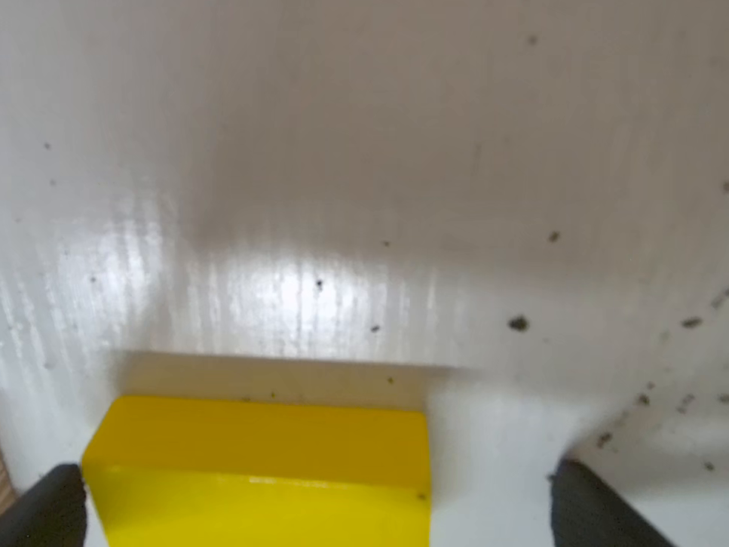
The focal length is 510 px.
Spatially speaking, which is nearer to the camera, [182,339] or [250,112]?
[250,112]

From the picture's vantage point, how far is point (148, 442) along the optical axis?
0.295ft

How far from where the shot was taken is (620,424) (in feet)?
0.328

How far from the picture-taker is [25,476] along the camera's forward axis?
112 mm

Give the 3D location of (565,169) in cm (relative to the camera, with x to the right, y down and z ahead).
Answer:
(2.9, -1.5, 7.6)

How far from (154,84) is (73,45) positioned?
0.50 inches

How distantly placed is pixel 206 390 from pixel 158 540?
26 millimetres

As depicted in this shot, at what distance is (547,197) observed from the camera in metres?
0.079

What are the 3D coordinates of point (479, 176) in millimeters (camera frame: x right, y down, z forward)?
(17, -14, 77)

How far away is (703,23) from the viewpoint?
6.7 cm

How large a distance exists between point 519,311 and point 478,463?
0.033 m

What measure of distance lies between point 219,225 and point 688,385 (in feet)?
0.274

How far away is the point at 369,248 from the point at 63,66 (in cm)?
5.3

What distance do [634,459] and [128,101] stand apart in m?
0.106

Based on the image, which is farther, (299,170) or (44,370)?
(44,370)

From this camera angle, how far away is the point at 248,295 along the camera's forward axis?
0.087 metres

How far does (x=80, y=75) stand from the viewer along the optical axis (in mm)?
68

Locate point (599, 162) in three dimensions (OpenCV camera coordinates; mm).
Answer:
(33, -15, 76)

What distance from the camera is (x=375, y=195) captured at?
0.257 ft

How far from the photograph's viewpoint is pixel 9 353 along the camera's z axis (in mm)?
94
